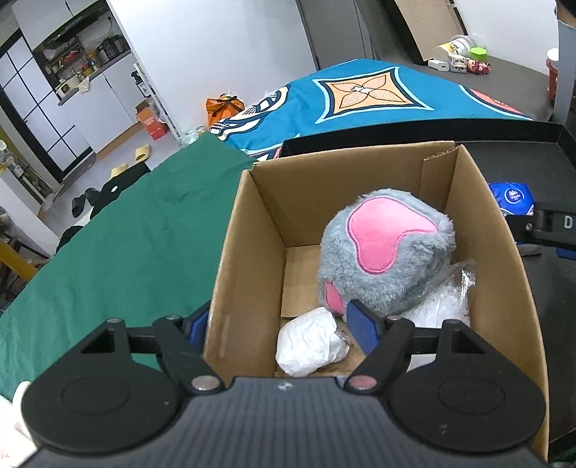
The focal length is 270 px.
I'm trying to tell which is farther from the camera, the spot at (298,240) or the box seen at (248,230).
The spot at (298,240).
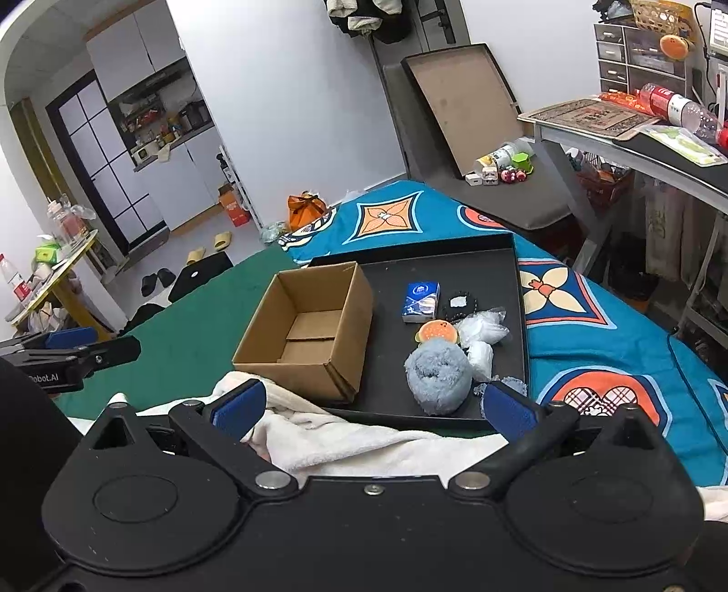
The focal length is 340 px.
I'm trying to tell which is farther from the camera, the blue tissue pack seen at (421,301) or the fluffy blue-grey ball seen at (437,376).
The blue tissue pack.
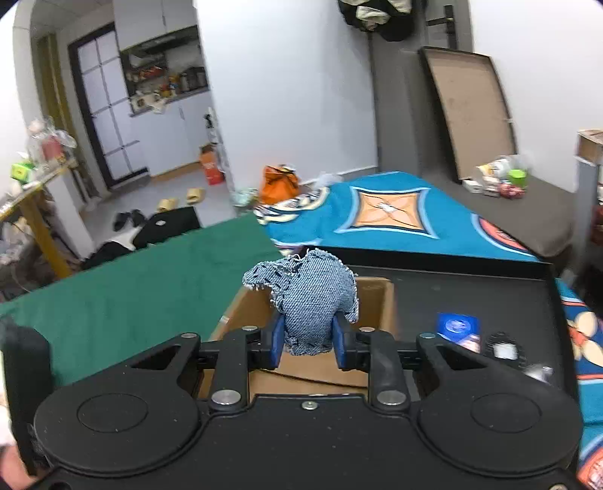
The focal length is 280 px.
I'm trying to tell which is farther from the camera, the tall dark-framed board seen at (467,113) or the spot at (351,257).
The tall dark-framed board seen at (467,113).
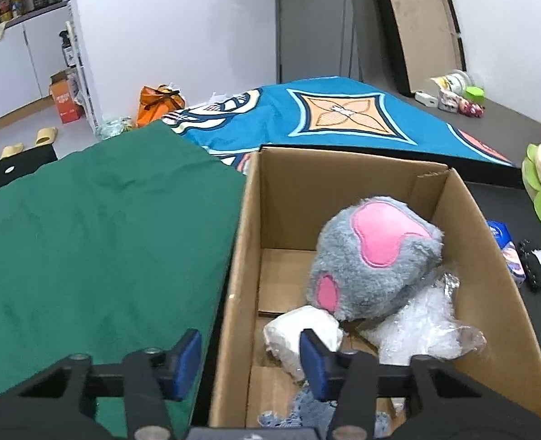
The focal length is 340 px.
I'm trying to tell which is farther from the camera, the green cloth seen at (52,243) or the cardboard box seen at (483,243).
The green cloth.
